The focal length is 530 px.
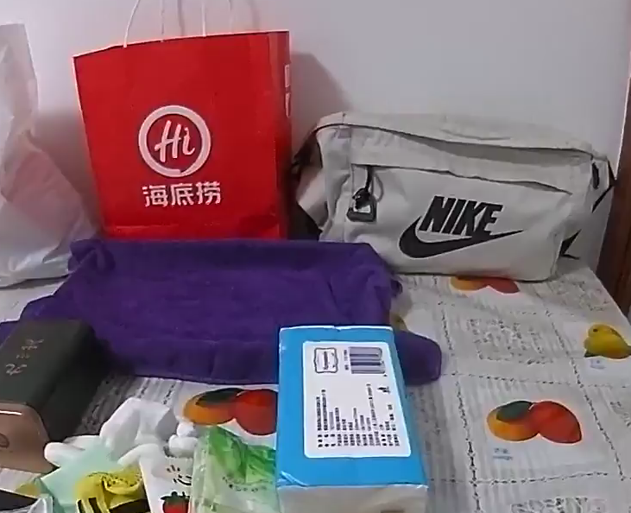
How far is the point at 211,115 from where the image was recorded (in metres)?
0.57

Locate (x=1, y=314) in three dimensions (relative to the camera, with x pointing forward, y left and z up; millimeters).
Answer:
(547, 369, -52)

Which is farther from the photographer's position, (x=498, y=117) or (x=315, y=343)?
(x=498, y=117)

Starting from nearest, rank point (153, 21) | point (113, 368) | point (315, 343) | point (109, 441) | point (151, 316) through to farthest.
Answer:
point (109, 441), point (315, 343), point (113, 368), point (151, 316), point (153, 21)

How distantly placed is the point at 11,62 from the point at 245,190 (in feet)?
1.04

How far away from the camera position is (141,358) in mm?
436

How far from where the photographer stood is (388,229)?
0.59 metres

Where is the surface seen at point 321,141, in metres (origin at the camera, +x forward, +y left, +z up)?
(0.605, -0.007, 0.134)

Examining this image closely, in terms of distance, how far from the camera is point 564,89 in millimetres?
662

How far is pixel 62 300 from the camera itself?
509 millimetres

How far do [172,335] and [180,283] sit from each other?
0.340 feet

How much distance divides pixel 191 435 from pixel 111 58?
1.410ft

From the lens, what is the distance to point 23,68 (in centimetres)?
52.4

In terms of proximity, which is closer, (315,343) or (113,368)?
(315,343)

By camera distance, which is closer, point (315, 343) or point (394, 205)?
point (315, 343)

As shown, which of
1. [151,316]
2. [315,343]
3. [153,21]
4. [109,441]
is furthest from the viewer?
[153,21]

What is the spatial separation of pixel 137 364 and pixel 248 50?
34.1 cm

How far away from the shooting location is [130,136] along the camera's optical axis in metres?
0.58

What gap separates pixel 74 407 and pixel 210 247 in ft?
0.90

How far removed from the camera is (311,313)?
0.53m

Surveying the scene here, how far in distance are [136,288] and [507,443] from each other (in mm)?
425

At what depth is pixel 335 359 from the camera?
0.37m

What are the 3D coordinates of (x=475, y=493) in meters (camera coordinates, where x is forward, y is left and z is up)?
(0.331, -0.113, -0.160)
